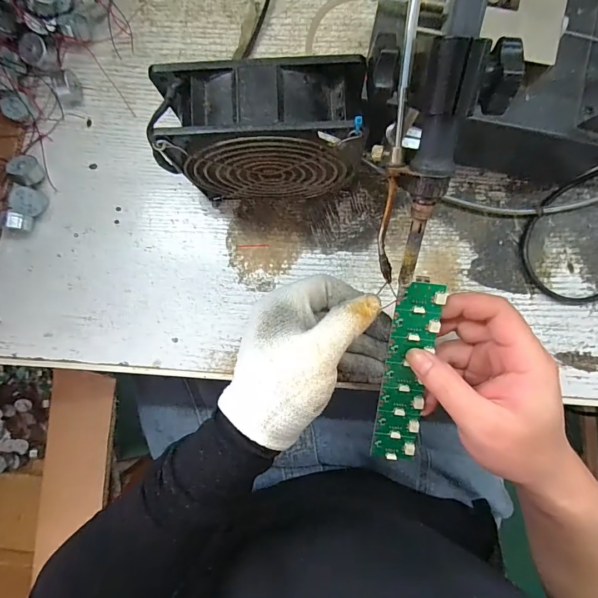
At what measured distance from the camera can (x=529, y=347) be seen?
0.732ft

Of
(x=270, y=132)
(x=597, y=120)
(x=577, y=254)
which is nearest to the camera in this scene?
(x=270, y=132)

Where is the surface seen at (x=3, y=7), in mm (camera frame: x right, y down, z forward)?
(-228, -225, 293)

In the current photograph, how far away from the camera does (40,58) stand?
1.034ft

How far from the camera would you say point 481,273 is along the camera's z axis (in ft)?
1.021

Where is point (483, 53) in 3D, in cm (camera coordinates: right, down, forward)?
(8.0, -10.7, 16.2)

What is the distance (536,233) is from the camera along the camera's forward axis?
12.22 inches

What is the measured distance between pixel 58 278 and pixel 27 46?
19.0cm

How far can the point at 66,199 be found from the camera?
32.8 centimetres

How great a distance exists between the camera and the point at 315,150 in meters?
0.224

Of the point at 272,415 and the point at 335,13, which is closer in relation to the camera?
the point at 272,415

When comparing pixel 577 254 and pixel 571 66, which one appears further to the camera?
pixel 577 254

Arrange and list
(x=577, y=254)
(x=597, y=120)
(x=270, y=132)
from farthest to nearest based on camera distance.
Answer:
(x=577, y=254) > (x=597, y=120) > (x=270, y=132)

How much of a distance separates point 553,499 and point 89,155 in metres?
0.437

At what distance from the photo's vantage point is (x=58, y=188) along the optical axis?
327mm

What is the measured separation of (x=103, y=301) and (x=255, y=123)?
0.687 feet

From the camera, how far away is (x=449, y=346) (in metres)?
0.272

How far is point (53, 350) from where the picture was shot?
1.037 ft

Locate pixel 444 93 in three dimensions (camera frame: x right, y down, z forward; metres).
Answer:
(0.067, -0.094, 0.171)

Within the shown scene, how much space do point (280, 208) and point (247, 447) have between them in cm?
19.2

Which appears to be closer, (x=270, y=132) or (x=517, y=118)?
(x=270, y=132)

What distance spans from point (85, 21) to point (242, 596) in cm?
48.0
